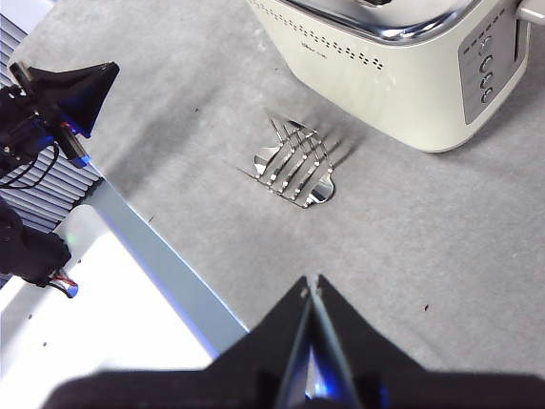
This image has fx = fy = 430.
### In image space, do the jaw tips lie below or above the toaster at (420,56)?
The jaw tips appear below the toaster at (420,56) in the shot.

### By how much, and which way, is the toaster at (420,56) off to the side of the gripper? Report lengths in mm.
About 72 millimeters to the right, I think.

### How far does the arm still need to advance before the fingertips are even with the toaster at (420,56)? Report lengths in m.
The toaster at (420,56): 0.201 meters.

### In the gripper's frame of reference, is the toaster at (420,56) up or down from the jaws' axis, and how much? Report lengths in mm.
Go 59 millimeters up.

